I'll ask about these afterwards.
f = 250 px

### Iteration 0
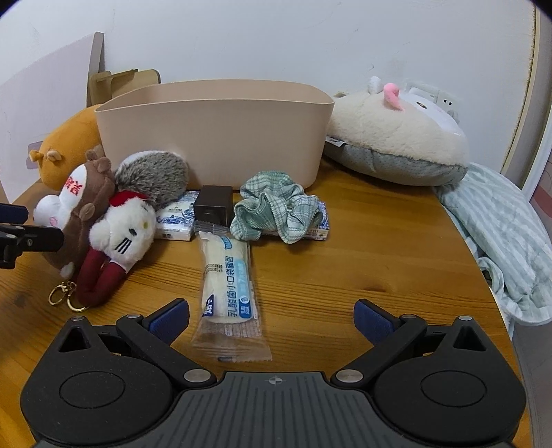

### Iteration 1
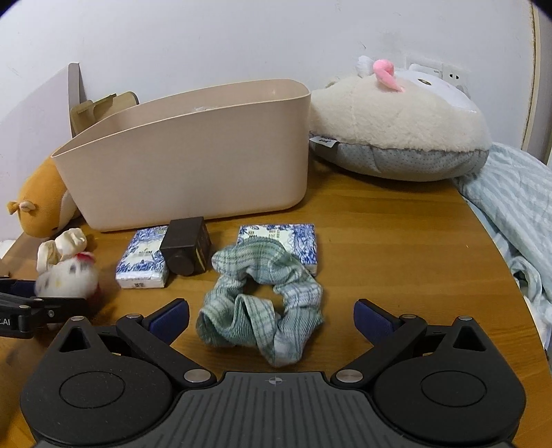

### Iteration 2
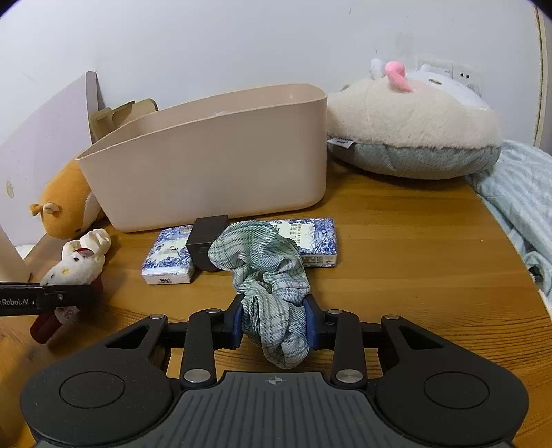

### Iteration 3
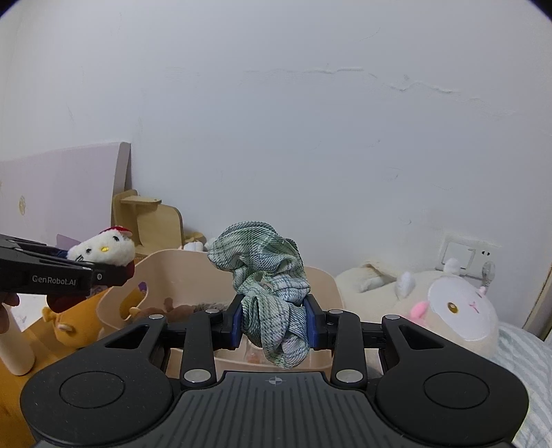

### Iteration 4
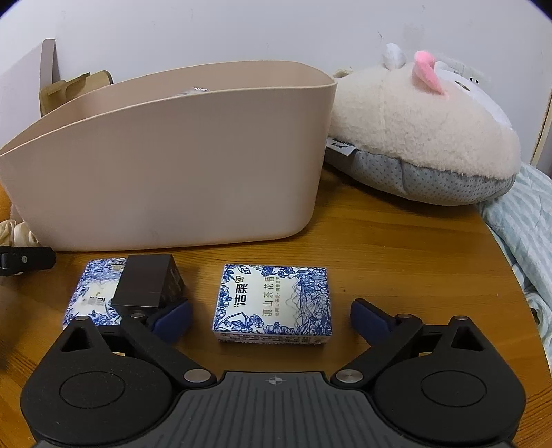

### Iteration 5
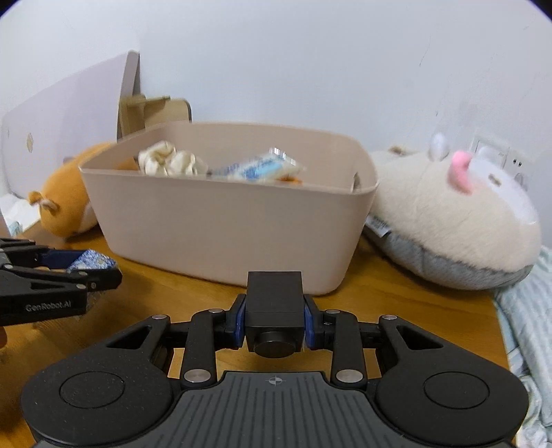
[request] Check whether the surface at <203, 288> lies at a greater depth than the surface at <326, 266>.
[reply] Yes.
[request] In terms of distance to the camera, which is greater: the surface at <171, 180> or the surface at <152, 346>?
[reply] The surface at <171, 180>.
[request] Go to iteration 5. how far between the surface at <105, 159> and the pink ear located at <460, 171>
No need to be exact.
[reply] 38 cm.
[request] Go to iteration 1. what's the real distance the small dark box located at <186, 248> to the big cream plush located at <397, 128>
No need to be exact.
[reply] 23 cm.
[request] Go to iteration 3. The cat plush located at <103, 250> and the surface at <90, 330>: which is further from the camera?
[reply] The surface at <90, 330>.
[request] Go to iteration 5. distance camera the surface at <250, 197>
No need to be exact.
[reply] 17 cm.
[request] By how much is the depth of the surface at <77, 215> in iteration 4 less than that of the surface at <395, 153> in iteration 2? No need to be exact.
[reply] 10 cm.
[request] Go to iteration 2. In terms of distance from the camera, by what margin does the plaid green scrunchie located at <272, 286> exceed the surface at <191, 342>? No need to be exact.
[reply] 6 cm.
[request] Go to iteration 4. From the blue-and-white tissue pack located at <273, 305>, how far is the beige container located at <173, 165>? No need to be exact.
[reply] 9 cm.
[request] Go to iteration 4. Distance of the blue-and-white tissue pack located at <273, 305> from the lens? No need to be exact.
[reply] 14 cm.
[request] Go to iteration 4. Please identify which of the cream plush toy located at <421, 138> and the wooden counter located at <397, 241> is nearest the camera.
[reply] The cream plush toy.
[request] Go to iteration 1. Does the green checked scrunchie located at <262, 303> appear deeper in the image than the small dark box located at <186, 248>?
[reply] No.
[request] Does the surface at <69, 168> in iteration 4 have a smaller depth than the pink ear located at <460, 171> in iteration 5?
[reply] Yes.
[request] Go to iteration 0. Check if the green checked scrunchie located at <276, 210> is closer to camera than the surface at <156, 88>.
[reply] Yes.
